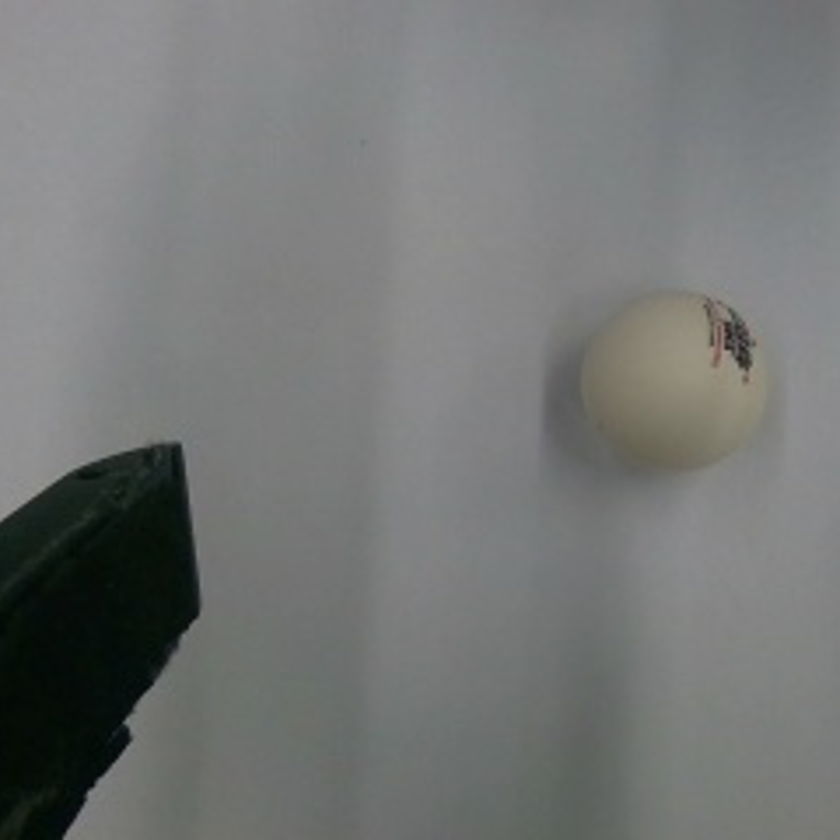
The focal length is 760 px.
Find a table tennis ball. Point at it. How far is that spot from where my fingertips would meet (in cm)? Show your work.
Where the fingertips would meet: pixel (561, 470), depth ~ 11.4 cm
Table tennis ball: pixel (673, 379), depth ~ 15.5 cm
Forward = object depth - fingertip depth = 15.5 - 11.4 = 4.1 cm
Right of the fingertips ~ 2.6 cm
Down from the fingertips ~ -1.6 cm
Distance = sqrt(forward**2 + right**2 + down**2) = sqrt(4.1**2 + 2.6**2 + (-1.6)**2) = 5.1 cm
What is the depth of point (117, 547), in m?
0.072
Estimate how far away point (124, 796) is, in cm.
20.3
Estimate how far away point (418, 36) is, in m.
0.209
